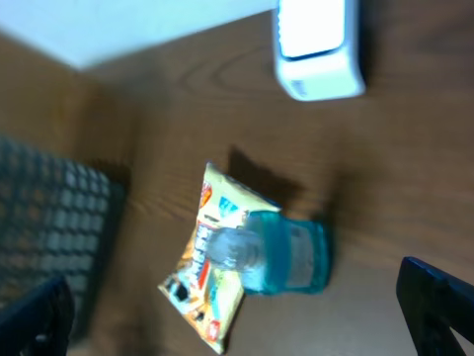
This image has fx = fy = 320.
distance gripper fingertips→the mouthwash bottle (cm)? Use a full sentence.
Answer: The mouthwash bottle lies roughly 17.4 cm from the fingertips.
